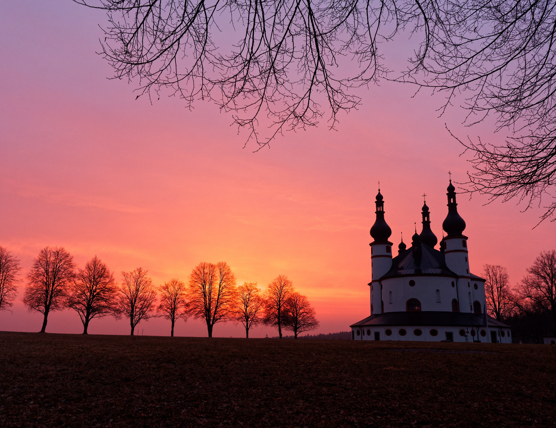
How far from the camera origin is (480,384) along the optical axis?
11.5 metres

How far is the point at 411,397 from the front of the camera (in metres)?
10.1

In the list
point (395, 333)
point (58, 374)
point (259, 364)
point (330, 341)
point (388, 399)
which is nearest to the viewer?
point (388, 399)

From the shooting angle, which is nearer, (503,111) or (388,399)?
(503,111)

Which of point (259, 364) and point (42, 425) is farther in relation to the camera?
point (259, 364)

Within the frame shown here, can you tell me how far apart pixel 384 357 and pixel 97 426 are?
41.7ft

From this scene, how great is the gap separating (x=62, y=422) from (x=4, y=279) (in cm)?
5233

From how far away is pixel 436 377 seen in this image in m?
12.4

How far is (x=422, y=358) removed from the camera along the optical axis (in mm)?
16422

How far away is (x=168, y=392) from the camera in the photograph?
34.6ft

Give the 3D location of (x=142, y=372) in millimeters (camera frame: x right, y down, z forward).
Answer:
(-4671, 5464, 12852)

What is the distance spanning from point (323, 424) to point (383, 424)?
4.33ft

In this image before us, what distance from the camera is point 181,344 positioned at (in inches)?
864

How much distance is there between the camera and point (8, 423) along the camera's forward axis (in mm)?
8117

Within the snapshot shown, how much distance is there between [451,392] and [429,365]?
4150 millimetres

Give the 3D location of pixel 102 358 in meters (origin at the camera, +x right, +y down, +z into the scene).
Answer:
(-7.12, 5.86, 15.16)

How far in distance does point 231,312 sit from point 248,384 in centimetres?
5326

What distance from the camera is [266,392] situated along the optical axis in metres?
10.7

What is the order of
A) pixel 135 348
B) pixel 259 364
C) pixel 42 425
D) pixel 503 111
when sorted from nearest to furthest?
pixel 503 111, pixel 42 425, pixel 259 364, pixel 135 348

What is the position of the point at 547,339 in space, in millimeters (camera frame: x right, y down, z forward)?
(50531, 23462, 69875)

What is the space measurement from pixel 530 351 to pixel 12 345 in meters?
27.5

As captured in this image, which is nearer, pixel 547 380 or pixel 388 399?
pixel 388 399

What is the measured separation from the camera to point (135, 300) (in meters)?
61.0
